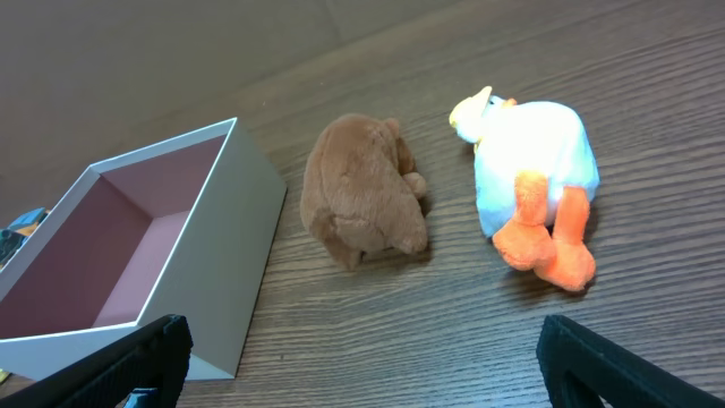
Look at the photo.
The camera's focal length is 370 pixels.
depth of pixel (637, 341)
18.7 cm
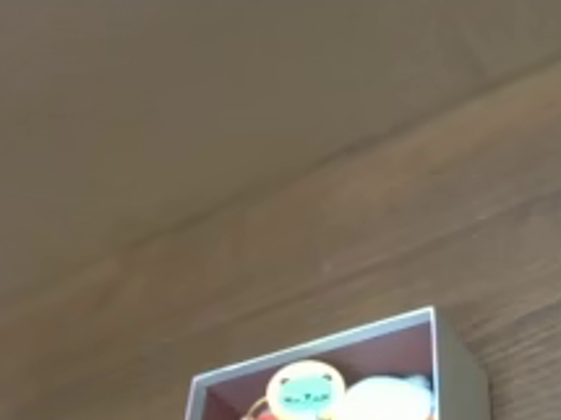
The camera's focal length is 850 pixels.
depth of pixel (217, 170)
86.7 cm
